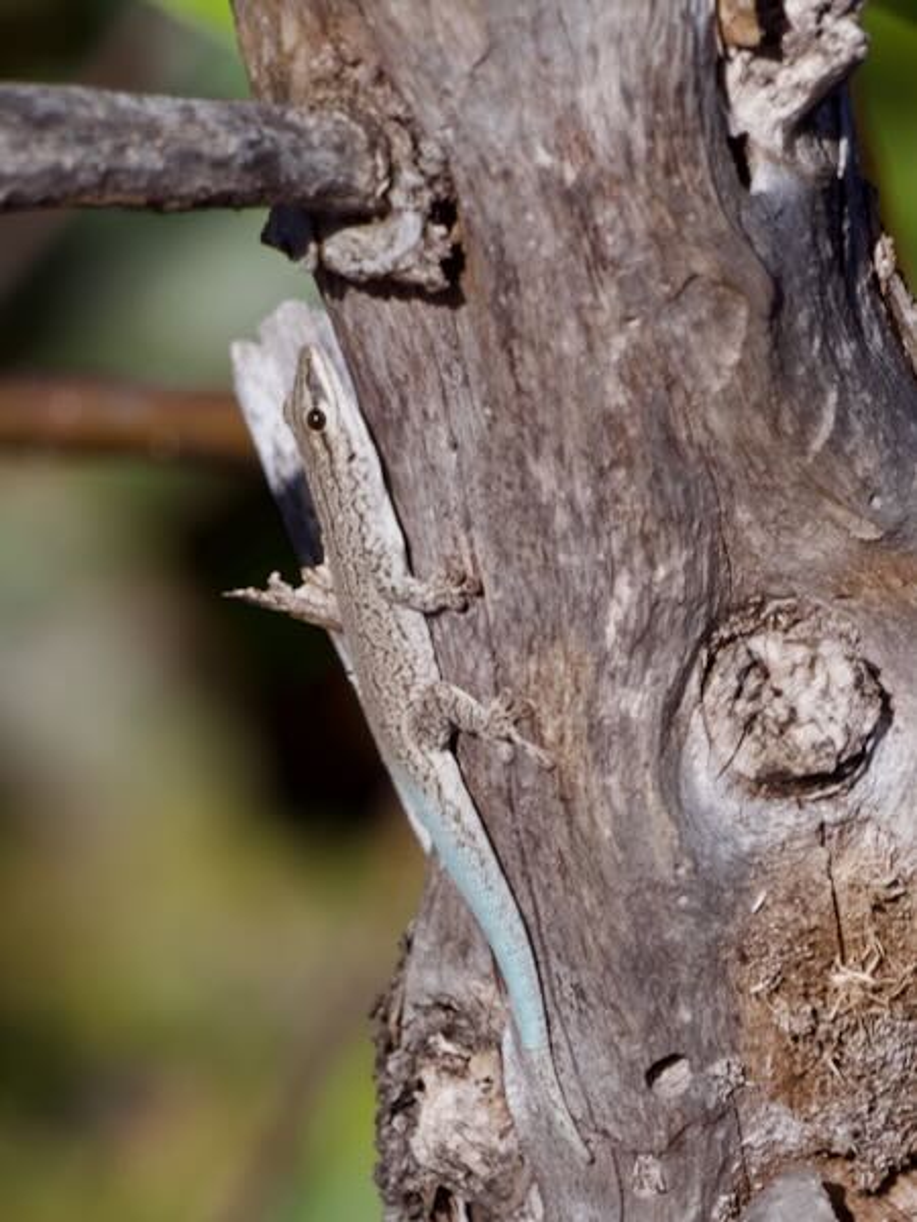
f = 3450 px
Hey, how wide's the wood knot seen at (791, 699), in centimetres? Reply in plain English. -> To grasp the wood knot seen at (791, 699), the gripper must open about 1.8 cm.
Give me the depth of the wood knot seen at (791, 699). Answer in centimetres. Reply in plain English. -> In this image, the depth of the wood knot seen at (791, 699) is roughly 30.7 cm.
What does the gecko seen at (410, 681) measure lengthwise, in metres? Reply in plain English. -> Judging from the image, the gecko seen at (410, 681) is about 0.082 m long.
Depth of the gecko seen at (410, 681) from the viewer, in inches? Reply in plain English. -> The gecko seen at (410, 681) lies at roughly 13.2 in from the camera.
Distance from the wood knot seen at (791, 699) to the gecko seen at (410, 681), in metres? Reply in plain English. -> A straight line from the gecko seen at (410, 681) to the wood knot seen at (791, 699) would be 0.044 m long.
